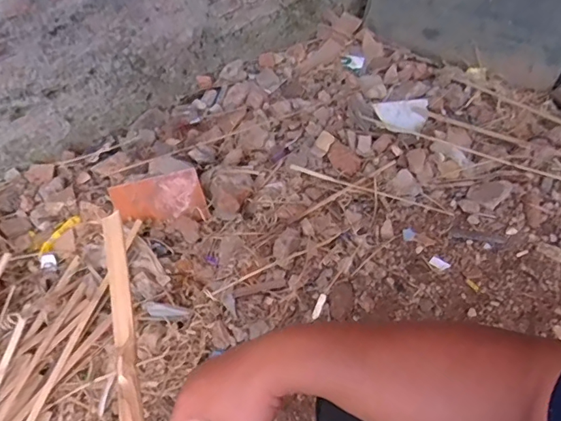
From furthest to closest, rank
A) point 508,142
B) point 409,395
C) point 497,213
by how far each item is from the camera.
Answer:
point 508,142 > point 497,213 > point 409,395

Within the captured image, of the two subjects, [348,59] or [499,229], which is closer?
[499,229]

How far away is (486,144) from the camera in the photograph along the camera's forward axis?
47.30 inches

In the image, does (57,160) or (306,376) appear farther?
(57,160)

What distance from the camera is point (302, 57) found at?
157.7 centimetres

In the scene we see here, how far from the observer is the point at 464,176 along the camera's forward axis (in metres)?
1.146

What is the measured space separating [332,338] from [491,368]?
12.6 centimetres

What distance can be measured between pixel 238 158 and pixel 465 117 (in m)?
0.642

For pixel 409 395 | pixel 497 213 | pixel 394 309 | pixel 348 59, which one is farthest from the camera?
pixel 348 59

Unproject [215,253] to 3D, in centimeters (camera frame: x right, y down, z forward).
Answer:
(-14.3, 9.6, 107.1)

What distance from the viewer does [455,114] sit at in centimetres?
130.6

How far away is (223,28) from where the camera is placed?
4.758ft

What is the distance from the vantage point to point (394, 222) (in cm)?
111.9

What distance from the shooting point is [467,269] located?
999 millimetres

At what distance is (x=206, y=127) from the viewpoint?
139.8cm

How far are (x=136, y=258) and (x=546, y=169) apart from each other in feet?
3.125

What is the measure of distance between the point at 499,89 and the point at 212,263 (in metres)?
0.942

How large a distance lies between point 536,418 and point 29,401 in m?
0.838

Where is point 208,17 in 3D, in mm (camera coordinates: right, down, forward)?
(-206, -560, 1398)

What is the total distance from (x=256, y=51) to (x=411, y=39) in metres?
0.509

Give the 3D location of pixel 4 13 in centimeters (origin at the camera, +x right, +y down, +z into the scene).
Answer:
(-61.4, -44.2, 112.2)

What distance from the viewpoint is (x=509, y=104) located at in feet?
4.191

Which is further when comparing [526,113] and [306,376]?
[526,113]
